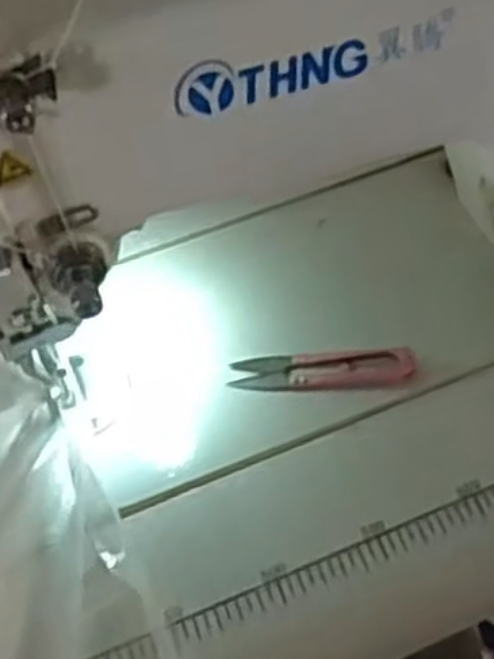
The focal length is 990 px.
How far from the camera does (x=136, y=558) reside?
0.47 meters

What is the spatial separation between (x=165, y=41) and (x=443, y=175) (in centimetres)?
25.8

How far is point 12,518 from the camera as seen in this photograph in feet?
1.64

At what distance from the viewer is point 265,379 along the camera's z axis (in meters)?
0.54

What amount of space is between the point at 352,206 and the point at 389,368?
132 mm

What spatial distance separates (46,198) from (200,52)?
8.9 centimetres

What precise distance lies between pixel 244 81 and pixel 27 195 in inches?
3.97

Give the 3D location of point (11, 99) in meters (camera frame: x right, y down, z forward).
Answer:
(-0.086, -0.085, 0.372)

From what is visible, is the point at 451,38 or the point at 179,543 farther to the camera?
the point at 179,543

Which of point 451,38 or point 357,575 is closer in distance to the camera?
point 451,38

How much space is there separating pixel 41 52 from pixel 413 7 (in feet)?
0.50

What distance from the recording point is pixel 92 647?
45.3cm

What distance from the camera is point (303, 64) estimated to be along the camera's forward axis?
16.08 inches

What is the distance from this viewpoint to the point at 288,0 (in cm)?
39.9

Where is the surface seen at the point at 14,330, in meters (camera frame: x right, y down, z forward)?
(-0.109, 0.000, 0.480)

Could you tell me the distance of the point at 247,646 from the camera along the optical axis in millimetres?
444

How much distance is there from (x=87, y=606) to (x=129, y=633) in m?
0.02

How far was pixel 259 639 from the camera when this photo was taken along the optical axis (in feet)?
1.46

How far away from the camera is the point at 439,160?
0.60 m

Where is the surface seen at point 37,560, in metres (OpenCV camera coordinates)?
(-0.098, 0.109, 0.482)
